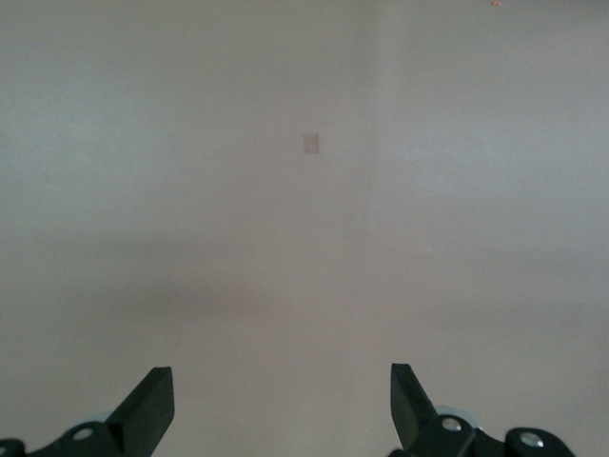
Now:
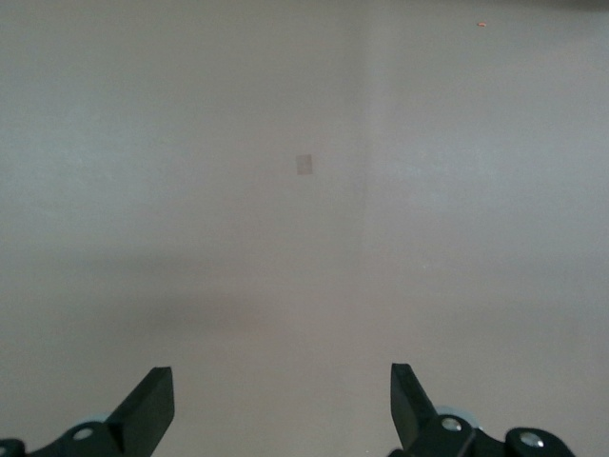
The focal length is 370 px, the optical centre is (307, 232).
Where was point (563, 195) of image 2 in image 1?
[571, 181]
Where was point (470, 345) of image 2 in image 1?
[471, 328]
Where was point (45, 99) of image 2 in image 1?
[47, 69]
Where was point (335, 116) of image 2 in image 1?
[343, 95]
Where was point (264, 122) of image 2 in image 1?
[271, 99]
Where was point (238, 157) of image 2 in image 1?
[244, 134]
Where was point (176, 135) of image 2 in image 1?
[181, 110]
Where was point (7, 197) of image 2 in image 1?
[9, 169]
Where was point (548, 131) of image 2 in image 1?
[559, 116]
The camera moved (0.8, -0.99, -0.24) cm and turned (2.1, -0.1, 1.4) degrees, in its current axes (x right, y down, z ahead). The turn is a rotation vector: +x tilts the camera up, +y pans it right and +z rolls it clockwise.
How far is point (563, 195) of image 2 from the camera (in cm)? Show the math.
In image 1: (571, 181)
Lens distortion: small
With the camera's turn undone = (571, 181) rotated by (-2.1, 0.1, -1.4) degrees = (570, 188)
Parallax in x = 570 - 563 = 7 px, too small to triangulate
Depth by eye: about 57.3 cm
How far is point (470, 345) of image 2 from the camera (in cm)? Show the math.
In image 1: (471, 328)
Lens distortion: small
With the camera's turn undone = (471, 328) rotated by (-2.1, 0.1, -1.4) degrees = (476, 339)
Parallax in x = 476 - 470 = 6 px, too small to triangulate
Depth by eye: about 59.1 cm
